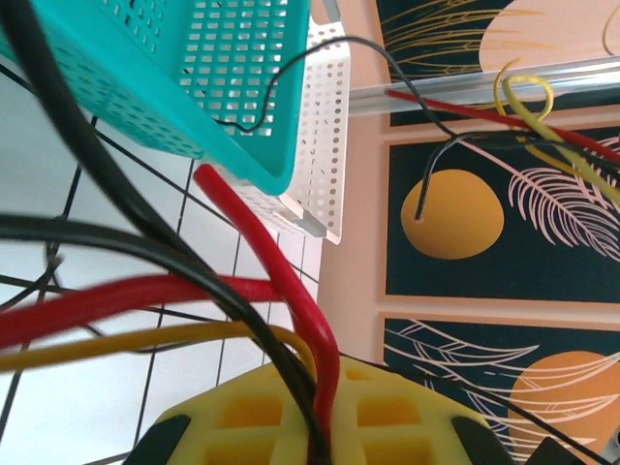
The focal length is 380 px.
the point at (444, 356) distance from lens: 645 mm
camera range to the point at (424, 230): 718 mm
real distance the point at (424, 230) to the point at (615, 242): 299 mm
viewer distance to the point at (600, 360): 575 mm
